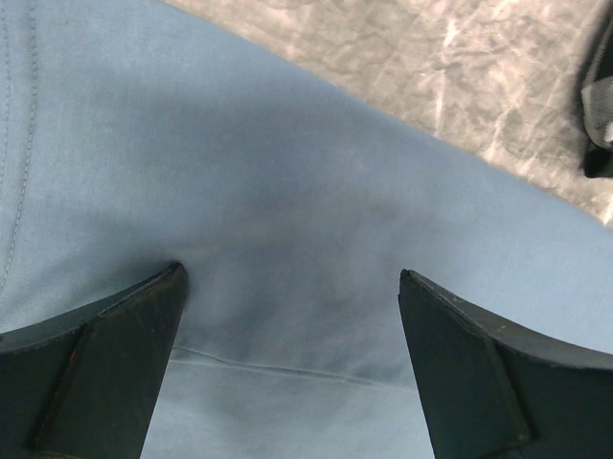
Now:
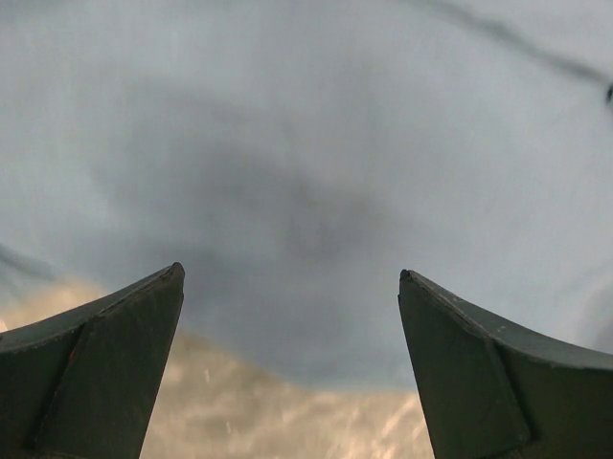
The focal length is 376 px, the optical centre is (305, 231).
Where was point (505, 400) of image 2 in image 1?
on the gripper
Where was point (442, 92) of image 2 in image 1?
hidden
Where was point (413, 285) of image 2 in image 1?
on the gripper
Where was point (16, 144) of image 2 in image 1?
out of view
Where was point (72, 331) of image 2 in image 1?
on the gripper
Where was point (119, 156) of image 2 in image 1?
out of view
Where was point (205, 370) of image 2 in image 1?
out of view
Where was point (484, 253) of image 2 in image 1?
out of view
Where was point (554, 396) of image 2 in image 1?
on the gripper
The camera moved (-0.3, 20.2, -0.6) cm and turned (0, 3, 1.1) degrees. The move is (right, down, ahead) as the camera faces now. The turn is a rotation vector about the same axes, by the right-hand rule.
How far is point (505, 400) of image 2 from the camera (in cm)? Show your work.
Match in image 1: it moves with the camera, so can't triangulate
Depth by eye ≈ 7.0 cm
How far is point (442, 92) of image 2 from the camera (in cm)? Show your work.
Match in image 1: hidden, so can't triangulate
Depth by eye ≈ 23.2 cm
